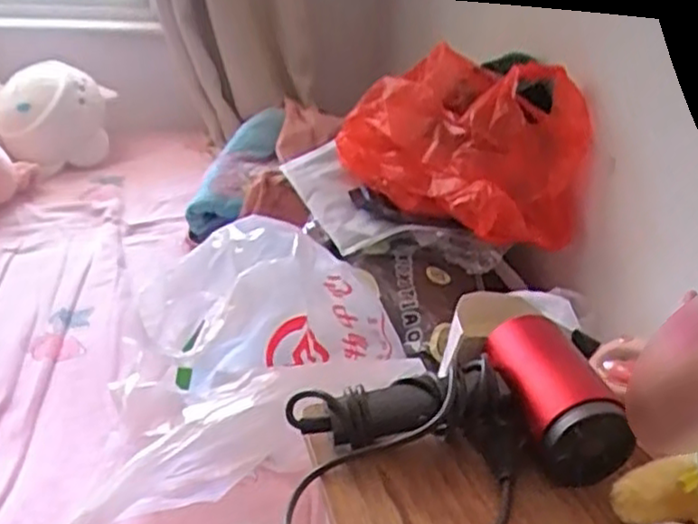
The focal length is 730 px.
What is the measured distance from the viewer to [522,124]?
1096mm

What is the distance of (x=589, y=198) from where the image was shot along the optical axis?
1.036 m

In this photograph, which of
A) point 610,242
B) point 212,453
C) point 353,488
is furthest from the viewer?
point 610,242

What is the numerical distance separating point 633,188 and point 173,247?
0.800 meters

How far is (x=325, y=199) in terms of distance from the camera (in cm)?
117.7

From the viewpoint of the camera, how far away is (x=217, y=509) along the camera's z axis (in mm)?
721

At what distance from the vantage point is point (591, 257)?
1.039 meters

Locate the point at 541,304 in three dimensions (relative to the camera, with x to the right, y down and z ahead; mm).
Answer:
(220, 49, 831)

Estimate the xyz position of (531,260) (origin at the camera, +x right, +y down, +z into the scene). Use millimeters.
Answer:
(272, -2, 1084)

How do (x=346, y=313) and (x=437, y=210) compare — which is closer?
(x=346, y=313)

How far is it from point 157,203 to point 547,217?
800 mm

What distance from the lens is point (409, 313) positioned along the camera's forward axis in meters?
1.002

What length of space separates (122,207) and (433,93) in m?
0.681

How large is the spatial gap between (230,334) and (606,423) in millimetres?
407

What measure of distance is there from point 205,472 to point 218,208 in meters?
0.654

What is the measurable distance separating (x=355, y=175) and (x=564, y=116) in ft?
1.115

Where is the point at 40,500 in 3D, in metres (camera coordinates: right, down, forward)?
(-0.311, 0.240, 0.730)

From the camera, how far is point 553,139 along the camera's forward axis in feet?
3.681

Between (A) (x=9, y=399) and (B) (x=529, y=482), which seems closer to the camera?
(B) (x=529, y=482)

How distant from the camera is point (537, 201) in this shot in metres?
1.074

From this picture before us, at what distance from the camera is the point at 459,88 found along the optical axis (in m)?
1.198

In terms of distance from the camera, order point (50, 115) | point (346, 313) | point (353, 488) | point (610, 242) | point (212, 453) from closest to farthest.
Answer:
point (353, 488), point (212, 453), point (346, 313), point (610, 242), point (50, 115)

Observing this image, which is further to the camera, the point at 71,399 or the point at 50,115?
the point at 50,115
